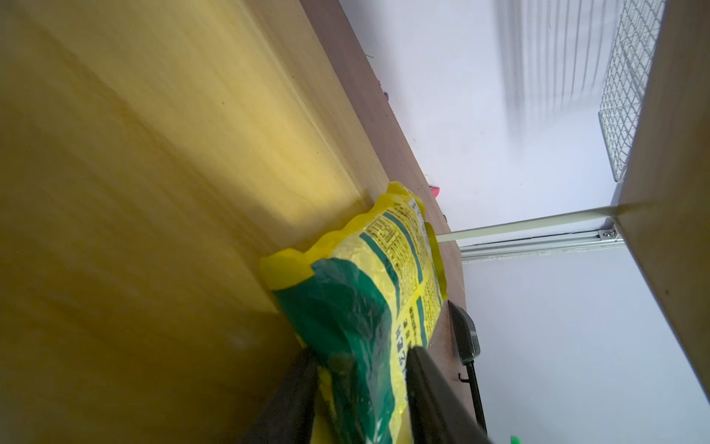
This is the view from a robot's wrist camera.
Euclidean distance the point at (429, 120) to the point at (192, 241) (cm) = 44.0
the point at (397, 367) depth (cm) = 10.2
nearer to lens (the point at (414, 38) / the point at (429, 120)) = point at (414, 38)
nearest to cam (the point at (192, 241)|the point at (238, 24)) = point at (192, 241)
